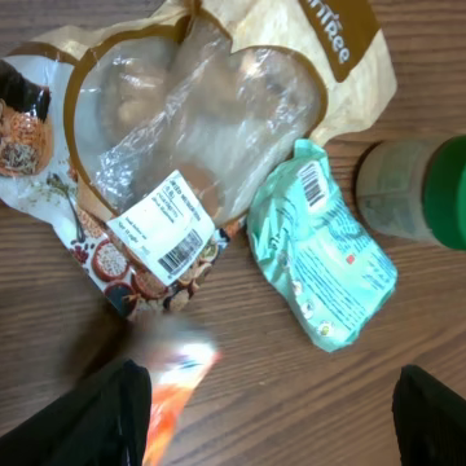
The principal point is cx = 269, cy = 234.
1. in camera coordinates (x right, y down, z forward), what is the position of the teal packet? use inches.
(1.4, 0.9, 10.0)
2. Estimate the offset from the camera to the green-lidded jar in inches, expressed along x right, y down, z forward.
(3.6, -0.9, 8.7)
